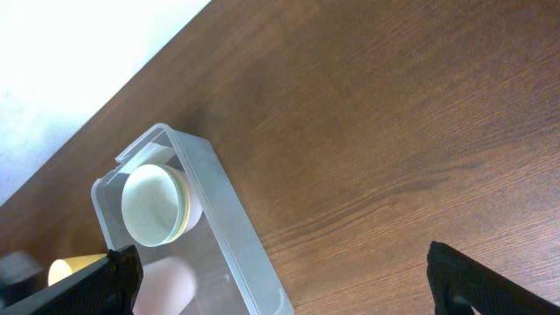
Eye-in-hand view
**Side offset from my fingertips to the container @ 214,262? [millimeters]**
left by 101 mm

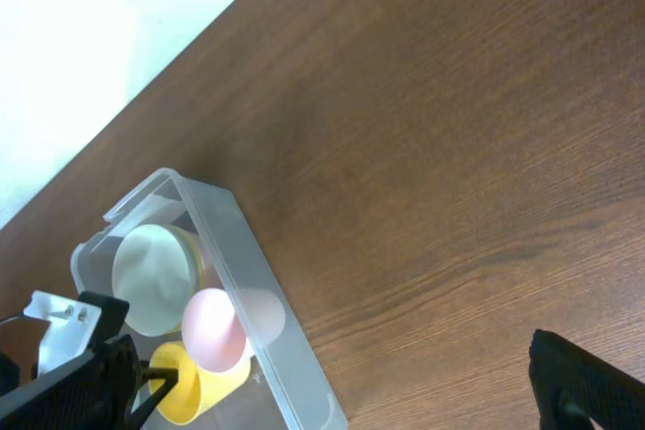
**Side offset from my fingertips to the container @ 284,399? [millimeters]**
left by 34 mm

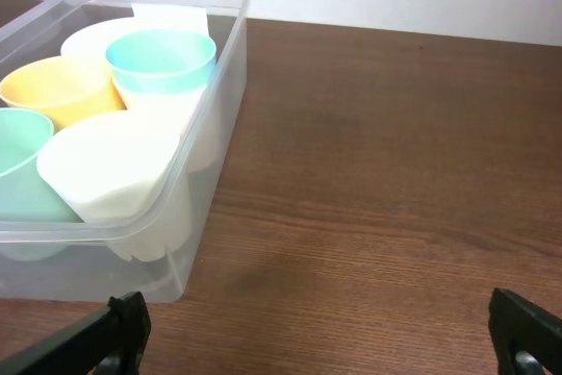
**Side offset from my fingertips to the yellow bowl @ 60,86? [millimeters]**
left by 203 mm

